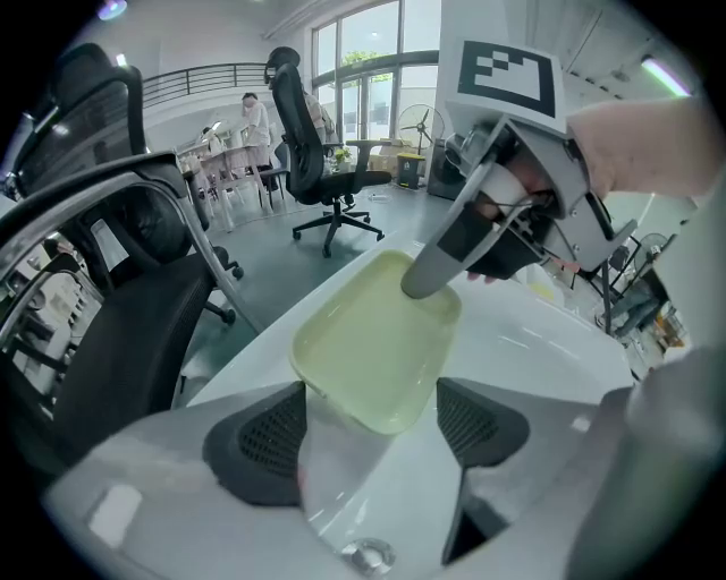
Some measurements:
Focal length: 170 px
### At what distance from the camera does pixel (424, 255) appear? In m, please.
Looking through the camera, pixel (424, 255) is about 0.106 metres away.

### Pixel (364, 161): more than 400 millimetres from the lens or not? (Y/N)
Y

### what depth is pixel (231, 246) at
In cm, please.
Pixel (231, 246) sits 115.0 centimetres from the camera.

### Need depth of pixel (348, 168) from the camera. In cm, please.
From the viewpoint of this photo, pixel (348, 168) is 81.7 centimetres away.

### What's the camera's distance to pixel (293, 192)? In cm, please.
The estimated depth of pixel (293, 192) from the camera is 80.1 centimetres.

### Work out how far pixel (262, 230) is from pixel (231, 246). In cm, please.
The vector from pixel (262, 230) to pixel (231, 246) has a length of 29.9 centimetres.

